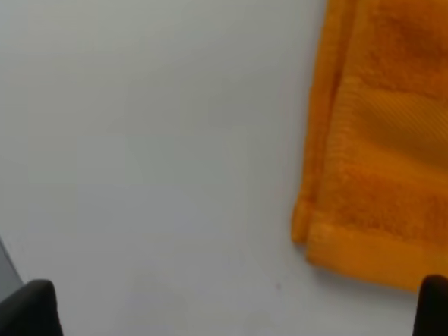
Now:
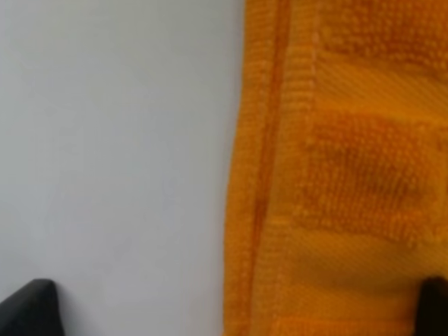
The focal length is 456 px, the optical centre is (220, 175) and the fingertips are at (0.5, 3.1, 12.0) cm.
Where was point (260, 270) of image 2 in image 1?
[333, 122]
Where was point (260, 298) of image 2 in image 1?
[331, 145]
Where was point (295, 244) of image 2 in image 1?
[361, 101]
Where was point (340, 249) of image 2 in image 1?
[394, 106]
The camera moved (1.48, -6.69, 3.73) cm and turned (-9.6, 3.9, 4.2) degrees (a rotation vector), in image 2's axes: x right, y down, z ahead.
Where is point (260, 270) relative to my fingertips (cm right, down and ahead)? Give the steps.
In image 1: (333, 122)
Lens distortion: small
With the camera's turn undone = (333, 122) rotated by (9.6, -3.9, -4.2) degrees = (297, 36)
Parallax in y = 36 - 270 = -234 px
Pixels from centre = 36 - 175 = -139 px
Depth = (focal length * move down - pixels from centre * move ahead) / parallax = (456 * (-6.69) - (-139) * 3.73) / (-234) = (-3050.64 - (-518.47)) / (-234) = -2532.17 / (-234) = 10.8 cm
Right of the camera = (x - centre x) * depth / focal length = (260 - 220) * 10.8 / 456 = 0.9 cm
Down from the camera = (y - centre y) * depth / focal length = (270 - 175) * 10.8 / 456 = 2.2 cm
From the fingertips = (right, down, depth) - fingertips = (0.9, 2.2, 10.8) - (0.5, 3.1, 12.0) = (0.4, -0.9, -1.2) cm
Between the fingers? maybe
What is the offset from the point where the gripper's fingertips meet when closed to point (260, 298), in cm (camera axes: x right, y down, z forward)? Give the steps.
In image 1: (331, 145)
Lens distortion: small
With the camera's turn undone = (331, 145) rotated by (9.6, -3.9, -4.2) degrees = (296, 61)
Parallax in y = 61 - 298 = -237 px
Pixels from centre = 61 - 175 = -114 px
Depth = (focal length * move down - pixels from centre * move ahead) / parallax = (456 * (-6.69) - (-114) * 3.73) / (-237) = (-3050.64 - (-425.22)) / (-237) = -2625.42 / (-237) = 11.1 cm
Right of the camera = (x - centre x) * depth / focal length = (260 - 220) * 11.1 / 456 = 1.0 cm
Down from the camera = (y - centre y) * depth / focal length = (298 - 175) * 11.1 / 456 = 3.0 cm
From the fingertips = (right, down, depth) - fingertips = (1.0, 3.0, 11.1) - (0.5, 3.1, 12.0) = (0.5, -0.1, -0.9) cm
Between the fingers? yes
